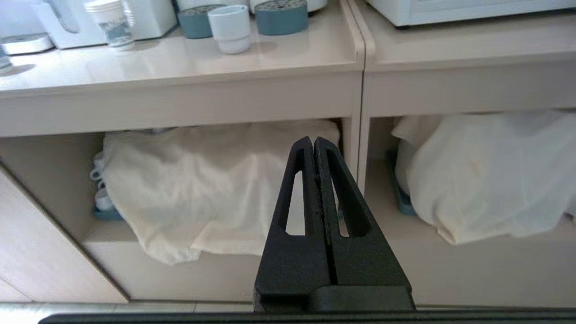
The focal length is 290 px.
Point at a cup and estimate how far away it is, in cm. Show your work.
Position in the image: (228, 18)
Edge pixels: (212, 32), (249, 27)
Span in the image = sqrt((249 - 212)^2 + (32 - 27)^2) = 37 px
Actual span ≈ 7.1 cm
Depth = focal length * actual span / span in the image = 290 * 7.1 / 37 = 55.6 cm
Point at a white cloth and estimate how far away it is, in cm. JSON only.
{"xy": [488, 171], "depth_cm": 70.1}
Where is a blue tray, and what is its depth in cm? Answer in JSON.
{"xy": [402, 198], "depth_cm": 84.0}
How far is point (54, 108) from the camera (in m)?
0.569
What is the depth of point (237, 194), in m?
0.798
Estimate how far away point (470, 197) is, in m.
0.738
